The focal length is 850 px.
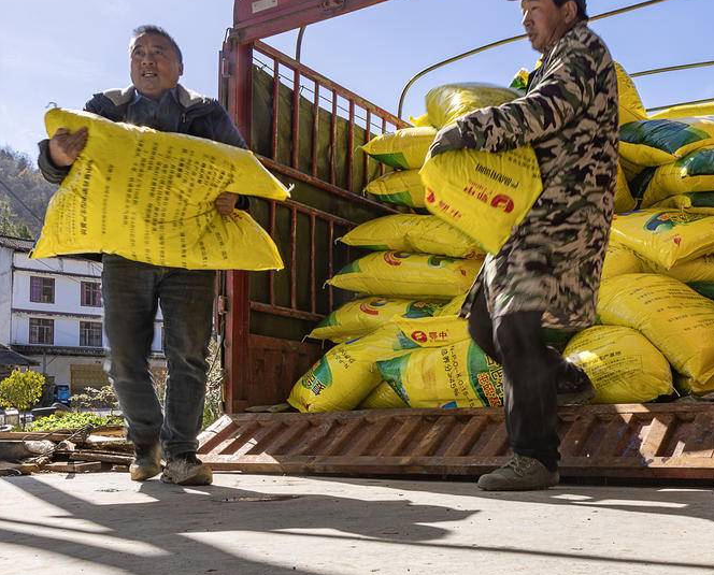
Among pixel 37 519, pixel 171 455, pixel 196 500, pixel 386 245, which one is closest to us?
pixel 37 519

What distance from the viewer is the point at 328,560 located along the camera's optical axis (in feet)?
4.46

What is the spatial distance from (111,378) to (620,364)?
6.19 ft

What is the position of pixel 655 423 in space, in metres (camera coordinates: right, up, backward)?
(1.04, -0.48, -2.99)

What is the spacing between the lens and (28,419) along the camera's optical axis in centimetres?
2523

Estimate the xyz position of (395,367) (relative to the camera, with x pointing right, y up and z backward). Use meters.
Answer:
(0.17, -0.36, -3.82)

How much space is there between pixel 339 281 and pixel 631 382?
5.94 ft

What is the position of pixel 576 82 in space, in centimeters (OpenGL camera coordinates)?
(67, 63, -261)

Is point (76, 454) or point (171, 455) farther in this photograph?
point (76, 454)

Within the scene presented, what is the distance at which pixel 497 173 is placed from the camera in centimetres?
261

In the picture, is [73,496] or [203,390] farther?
[203,390]

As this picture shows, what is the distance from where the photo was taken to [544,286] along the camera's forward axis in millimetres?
2618

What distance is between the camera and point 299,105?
15.6ft

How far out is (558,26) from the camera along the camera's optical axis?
9.00 ft

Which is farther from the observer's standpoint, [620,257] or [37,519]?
[620,257]

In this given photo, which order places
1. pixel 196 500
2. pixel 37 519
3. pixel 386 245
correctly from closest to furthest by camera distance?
1. pixel 37 519
2. pixel 196 500
3. pixel 386 245

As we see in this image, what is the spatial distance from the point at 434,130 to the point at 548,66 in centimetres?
165

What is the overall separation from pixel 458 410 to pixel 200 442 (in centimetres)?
122

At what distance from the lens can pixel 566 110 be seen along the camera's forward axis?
2.59 metres

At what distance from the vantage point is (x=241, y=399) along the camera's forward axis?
415 cm

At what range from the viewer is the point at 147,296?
117 inches

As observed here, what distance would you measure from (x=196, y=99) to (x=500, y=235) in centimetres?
121

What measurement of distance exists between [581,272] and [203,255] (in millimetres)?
1233
